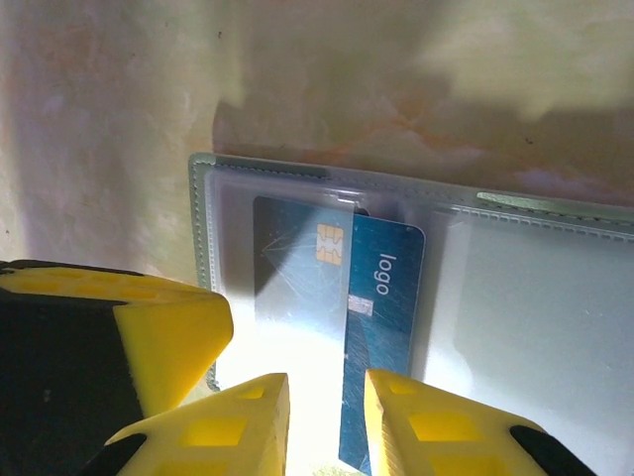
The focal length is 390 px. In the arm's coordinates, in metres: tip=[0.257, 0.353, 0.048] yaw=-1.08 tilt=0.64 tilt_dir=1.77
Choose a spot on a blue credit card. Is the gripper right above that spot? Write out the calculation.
Blue credit card: pixel (386, 260)
Spot straight below the gripper: (376, 344)
Offset right in the picture ≈ 0.003 m
Offset up in the picture ≈ 0.027 m
Picture right, in the arm's axes = (cos(yaw), sin(yaw)) = (cos(-1.08), sin(-1.08)) = (0.471, -0.882)
Picture up, in the arm's axes = (-sin(yaw), cos(yaw)) = (0.882, 0.471)
Move = offset right * picture right + offset up * picture up = 0.003 * (0.471, -0.882) + 0.027 * (0.882, 0.471) = (0.025, 0.010) m
Goal = tip + move = (0.257, 0.353) + (0.025, 0.010) = (0.282, 0.363) m
Distance to move = sqrt(0.025^2 + 0.010^2) = 0.027 m
Lined up (within 0.02 m)? 0.027 >= 0.02, so no
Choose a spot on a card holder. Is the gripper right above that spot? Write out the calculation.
Card holder: pixel (522, 329)
Spot straight below the gripper: (376, 344)
Offset right in the picture ≈ 0.037 m
Offset up in the picture ≈ 0.016 m
Picture right, in the arm's axes = (cos(yaw), sin(yaw)) = (cos(-1.08), sin(-1.08)) = (0.471, -0.882)
Picture up, in the arm's axes = (-sin(yaw), cos(yaw)) = (0.882, 0.471)
Move = offset right * picture right + offset up * picture up = 0.037 * (0.471, -0.882) + 0.016 * (0.882, 0.471) = (0.032, -0.025) m
Goal = tip + move = (0.257, 0.353) + (0.032, -0.025) = (0.289, 0.328) m
Distance to move = sqrt(0.032^2 + (-0.025)^2) = 0.041 m
Lined up (within 0.02 m)? 0.041 >= 0.02, so no
